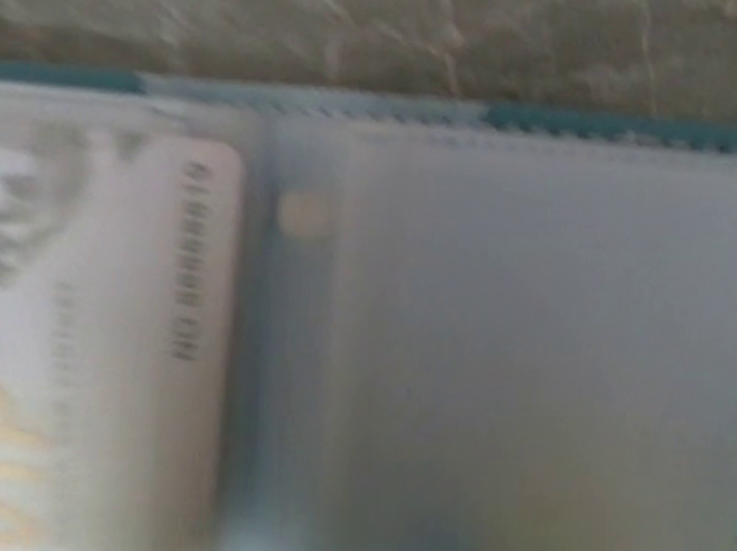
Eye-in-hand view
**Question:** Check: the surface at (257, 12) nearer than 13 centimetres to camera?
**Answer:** Yes

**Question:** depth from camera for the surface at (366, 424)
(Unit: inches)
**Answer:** About 3.6 inches

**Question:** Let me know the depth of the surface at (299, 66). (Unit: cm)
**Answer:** About 9.3 centimetres

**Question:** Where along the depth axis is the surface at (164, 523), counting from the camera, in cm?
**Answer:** About 9.7 centimetres

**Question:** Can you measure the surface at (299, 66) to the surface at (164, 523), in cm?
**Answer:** About 6.3 centimetres

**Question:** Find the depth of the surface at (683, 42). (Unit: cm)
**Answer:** About 8.7 centimetres

